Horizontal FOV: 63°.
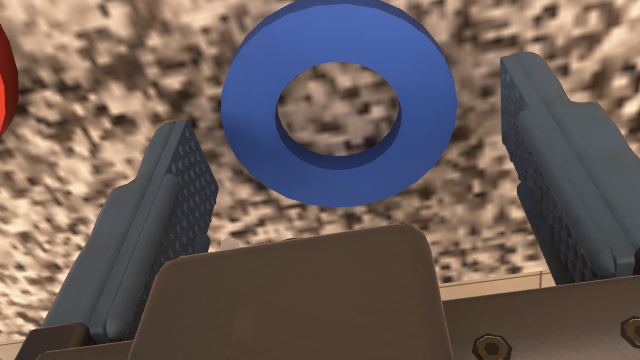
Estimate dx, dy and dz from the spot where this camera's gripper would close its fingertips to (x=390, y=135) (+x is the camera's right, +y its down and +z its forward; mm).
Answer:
(16, 1, 16)

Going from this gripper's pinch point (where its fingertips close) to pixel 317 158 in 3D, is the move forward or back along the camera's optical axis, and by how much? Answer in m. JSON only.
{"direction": "forward", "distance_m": 0.022}

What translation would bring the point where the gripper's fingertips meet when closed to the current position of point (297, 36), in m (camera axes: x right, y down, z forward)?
(-0.014, -0.025, -0.011)

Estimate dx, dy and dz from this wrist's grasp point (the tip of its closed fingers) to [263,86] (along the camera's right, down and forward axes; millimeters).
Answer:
(-25, -13, 0)

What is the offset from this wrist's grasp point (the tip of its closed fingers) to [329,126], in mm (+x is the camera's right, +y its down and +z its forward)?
(-5, -2, 18)

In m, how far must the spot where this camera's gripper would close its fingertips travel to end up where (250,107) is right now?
0.031

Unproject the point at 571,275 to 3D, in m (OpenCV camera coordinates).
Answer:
(0.053, 0.020, 0.109)

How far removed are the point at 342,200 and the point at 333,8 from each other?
69mm

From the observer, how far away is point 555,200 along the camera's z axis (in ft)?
0.366

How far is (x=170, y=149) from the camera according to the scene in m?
0.144

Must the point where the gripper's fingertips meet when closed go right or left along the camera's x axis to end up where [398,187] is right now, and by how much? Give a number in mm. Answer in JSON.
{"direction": "right", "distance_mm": 19}

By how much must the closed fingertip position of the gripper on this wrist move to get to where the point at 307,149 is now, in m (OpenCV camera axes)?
(-0.012, 0.005, 0.023)

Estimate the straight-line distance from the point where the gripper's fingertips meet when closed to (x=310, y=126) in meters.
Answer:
0.021

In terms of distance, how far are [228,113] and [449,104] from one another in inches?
2.70

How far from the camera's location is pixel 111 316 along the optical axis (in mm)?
100

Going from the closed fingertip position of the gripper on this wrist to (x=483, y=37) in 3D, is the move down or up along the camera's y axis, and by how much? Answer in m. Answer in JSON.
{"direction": "up", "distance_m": 0.027}

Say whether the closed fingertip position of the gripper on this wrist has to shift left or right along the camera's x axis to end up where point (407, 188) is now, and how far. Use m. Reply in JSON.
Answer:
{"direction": "right", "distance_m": 0.024}

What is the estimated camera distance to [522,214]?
0.198 m

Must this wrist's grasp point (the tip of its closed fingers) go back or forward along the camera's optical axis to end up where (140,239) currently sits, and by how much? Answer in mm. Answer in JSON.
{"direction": "back", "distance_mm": 41}
